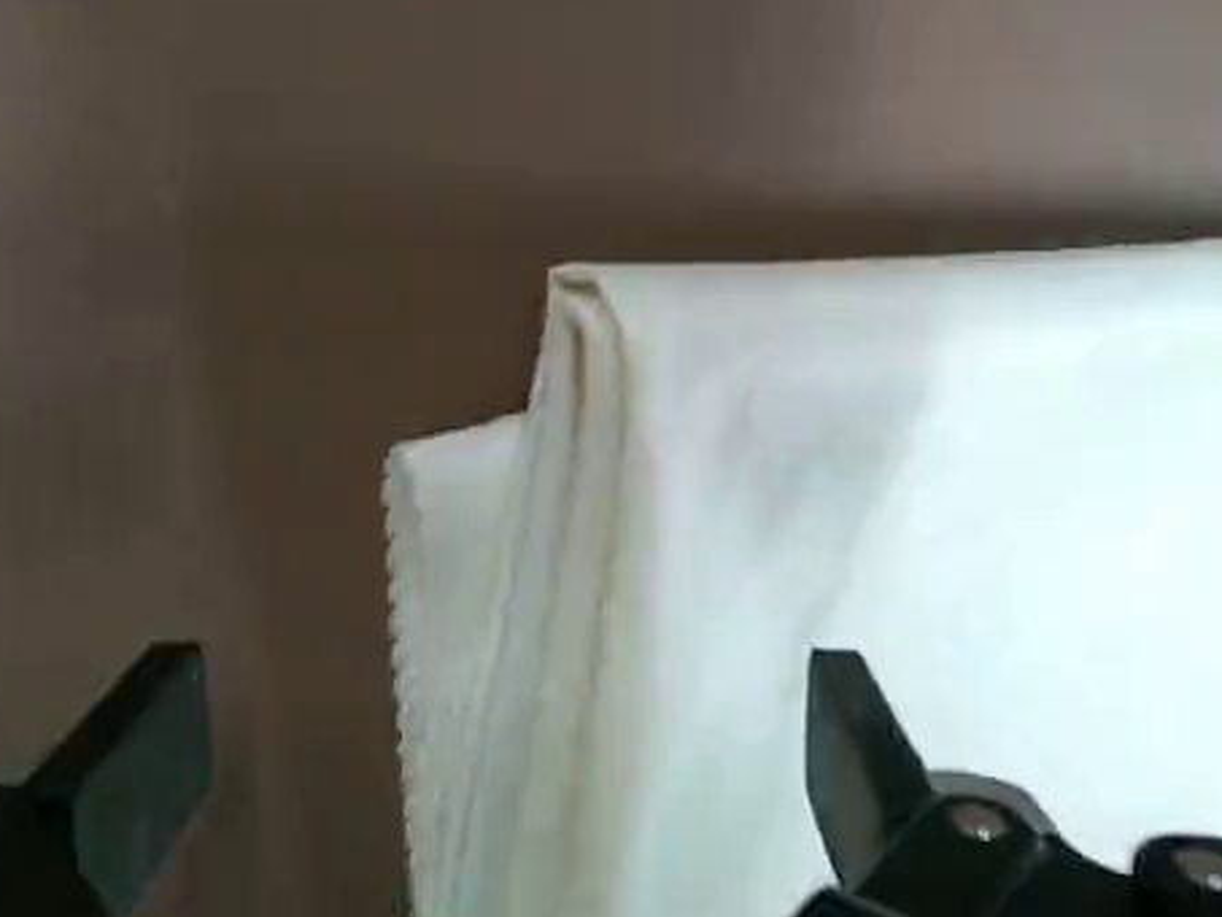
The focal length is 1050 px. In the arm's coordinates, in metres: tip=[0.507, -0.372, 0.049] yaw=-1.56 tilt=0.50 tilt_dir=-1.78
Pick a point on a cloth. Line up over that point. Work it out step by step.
Cloth: pixel (1099, 494)
Spot straight below the gripper: (432, 572)
Gap right in the picture ≈ 0.162 m
Gap up in the picture ≈ -0.012 m (measured in the arm's xy plane; from this camera angle, the point appears above the landing spot)
Picture right, in the arm's axes = (cos(yaw), sin(yaw)) = (cos(-1.56), sin(-1.56)) = (0.011, -1.000)
Picture up, in the arm's axes = (-sin(yaw), cos(yaw)) = (1.000, 0.011)
Move = gap right * picture right + gap up * picture up = 0.162 * (0.011, -1.000) + (-0.012) * (1.000, 0.011) = (-0.010, -0.162) m
New position = tip + move = (0.507, -0.372) + (-0.010, -0.162) = (0.497, -0.534) m
Length of the move = sqrt((-0.010)^2 + (-0.162)^2) = 0.162 m
Lined up already (within 0.02 m)? 0.162 >= 0.02, so no
